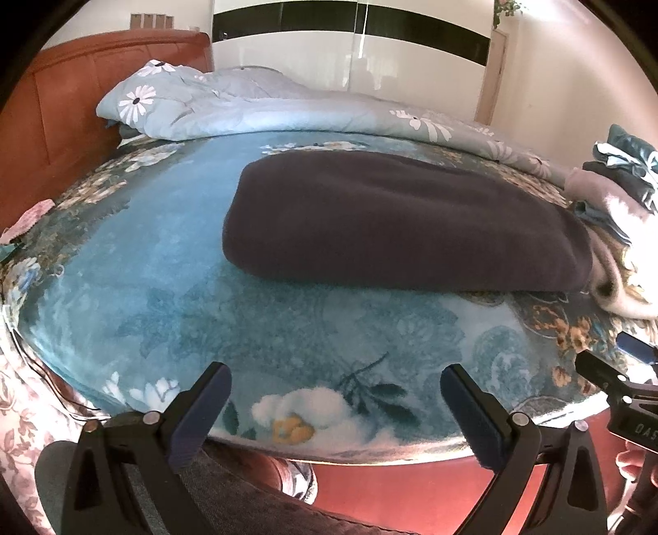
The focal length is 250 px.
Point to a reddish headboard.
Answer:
(74, 103)

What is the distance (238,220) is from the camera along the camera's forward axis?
18.5cm

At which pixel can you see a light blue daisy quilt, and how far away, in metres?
(255, 107), 0.600 metres

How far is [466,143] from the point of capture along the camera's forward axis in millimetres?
572

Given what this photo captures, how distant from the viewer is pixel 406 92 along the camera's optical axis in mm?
1388

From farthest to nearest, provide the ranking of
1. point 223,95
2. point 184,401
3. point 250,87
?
point 250,87 > point 223,95 > point 184,401

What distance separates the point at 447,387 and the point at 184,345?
0.17m

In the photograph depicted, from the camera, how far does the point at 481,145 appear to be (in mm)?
572

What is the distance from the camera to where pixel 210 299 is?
19.2 cm

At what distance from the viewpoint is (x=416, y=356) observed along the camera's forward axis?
6.74 inches

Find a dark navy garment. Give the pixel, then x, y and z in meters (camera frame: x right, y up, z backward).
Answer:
(395,222), at (0.049, 0.051, -0.188)

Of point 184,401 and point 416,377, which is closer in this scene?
point 184,401

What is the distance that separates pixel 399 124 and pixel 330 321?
24.83 inches

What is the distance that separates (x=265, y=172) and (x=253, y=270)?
3.63 inches

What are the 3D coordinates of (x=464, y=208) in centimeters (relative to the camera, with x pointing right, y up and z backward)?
(12.7, 7.7, -21.2)

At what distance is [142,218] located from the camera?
0.899 ft

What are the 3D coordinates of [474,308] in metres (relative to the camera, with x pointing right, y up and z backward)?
(0.131, -0.019, -0.207)

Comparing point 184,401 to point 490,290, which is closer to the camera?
point 184,401

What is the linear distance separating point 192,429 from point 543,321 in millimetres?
294

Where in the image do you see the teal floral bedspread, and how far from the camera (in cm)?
[165,305], 18.3 cm

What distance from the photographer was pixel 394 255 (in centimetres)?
18.9
